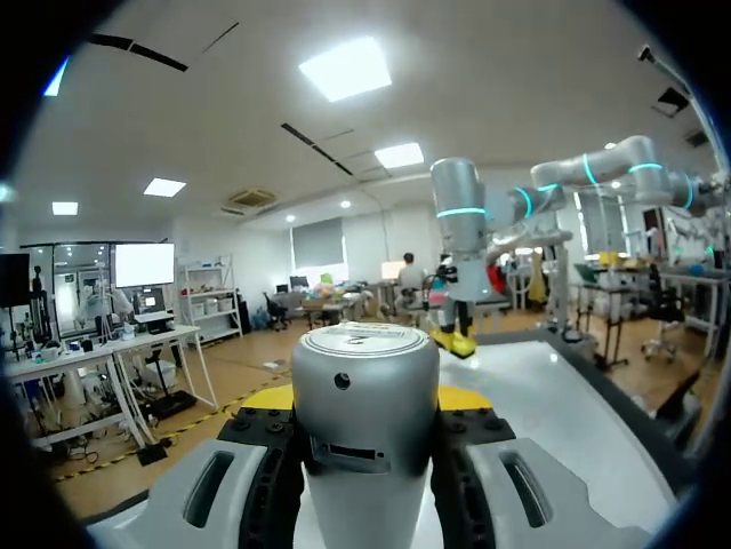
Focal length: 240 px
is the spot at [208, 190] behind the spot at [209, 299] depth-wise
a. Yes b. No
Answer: b
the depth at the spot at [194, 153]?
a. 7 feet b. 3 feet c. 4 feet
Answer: a
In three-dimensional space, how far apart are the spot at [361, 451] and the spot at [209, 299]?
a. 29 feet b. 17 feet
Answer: b
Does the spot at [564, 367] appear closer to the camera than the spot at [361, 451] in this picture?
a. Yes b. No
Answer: b
